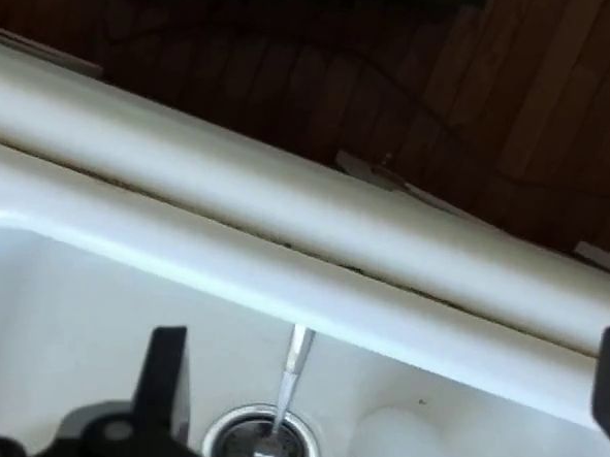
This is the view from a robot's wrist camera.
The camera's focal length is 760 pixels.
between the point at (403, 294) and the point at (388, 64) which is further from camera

point at (388, 64)

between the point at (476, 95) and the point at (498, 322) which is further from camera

point at (476, 95)

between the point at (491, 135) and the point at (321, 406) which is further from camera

point at (491, 135)

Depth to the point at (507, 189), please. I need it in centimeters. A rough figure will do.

143

